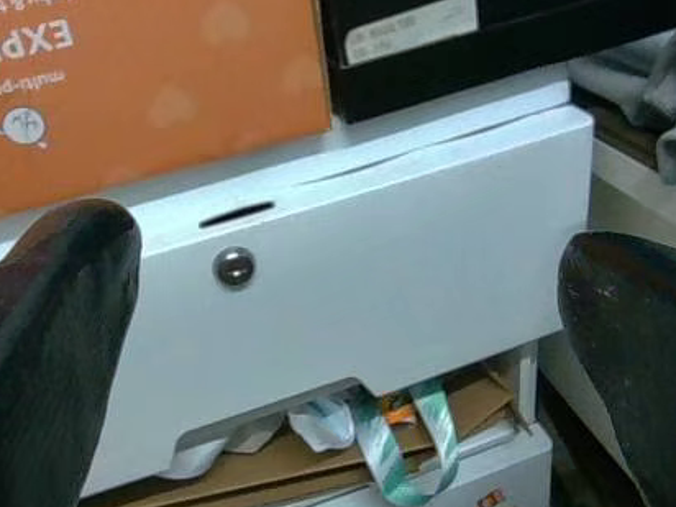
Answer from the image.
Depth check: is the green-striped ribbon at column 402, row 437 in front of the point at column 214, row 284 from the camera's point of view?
no
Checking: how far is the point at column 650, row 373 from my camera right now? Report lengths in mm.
81 mm
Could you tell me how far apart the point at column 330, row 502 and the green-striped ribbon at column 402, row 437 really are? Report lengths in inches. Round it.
3 in
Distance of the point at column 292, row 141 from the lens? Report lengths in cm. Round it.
32 cm
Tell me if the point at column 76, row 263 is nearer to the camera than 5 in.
yes
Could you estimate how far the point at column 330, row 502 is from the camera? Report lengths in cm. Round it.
48 cm
